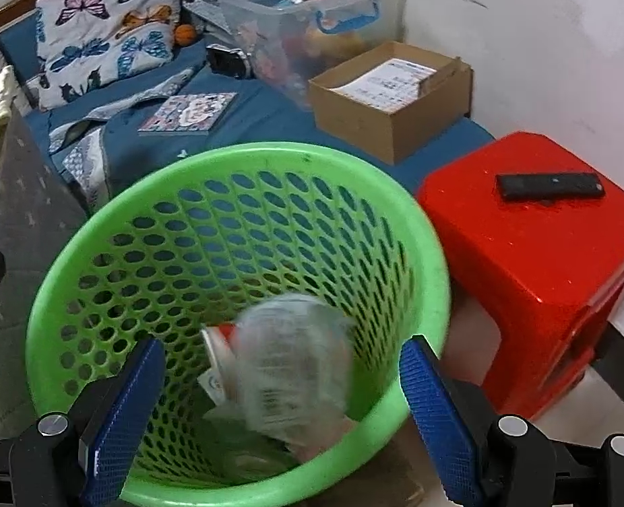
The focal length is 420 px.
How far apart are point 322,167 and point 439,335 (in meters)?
0.161

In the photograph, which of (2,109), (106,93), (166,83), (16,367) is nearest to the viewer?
(16,367)

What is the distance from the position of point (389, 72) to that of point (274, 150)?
1.994 ft

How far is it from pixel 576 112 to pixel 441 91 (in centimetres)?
25.0

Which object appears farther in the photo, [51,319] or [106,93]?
[106,93]

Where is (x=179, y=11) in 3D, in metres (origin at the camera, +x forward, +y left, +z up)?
(1.358, 0.503, 0.943)

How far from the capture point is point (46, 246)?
430 millimetres

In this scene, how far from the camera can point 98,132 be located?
38.50 inches

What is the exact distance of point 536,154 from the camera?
1.760 ft

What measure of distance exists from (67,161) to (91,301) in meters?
0.867

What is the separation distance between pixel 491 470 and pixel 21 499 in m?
0.088

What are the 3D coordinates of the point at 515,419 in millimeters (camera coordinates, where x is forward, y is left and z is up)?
(78, -45, -37)

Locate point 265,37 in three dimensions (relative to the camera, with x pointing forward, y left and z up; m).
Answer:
(0.810, 0.096, 0.468)

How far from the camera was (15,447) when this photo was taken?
0.198 feet

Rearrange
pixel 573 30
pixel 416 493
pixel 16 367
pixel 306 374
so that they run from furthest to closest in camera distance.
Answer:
1. pixel 573 30
2. pixel 416 493
3. pixel 306 374
4. pixel 16 367

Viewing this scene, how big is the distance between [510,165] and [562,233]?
0.133 meters

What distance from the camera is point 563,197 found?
0.471 m

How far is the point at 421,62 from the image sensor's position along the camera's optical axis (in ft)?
2.645

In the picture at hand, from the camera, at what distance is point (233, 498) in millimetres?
155

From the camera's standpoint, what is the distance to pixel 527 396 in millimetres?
527

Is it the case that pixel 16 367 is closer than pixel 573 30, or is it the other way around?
pixel 16 367

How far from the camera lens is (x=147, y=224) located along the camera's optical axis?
32.8 centimetres

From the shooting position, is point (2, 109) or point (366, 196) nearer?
point (366, 196)
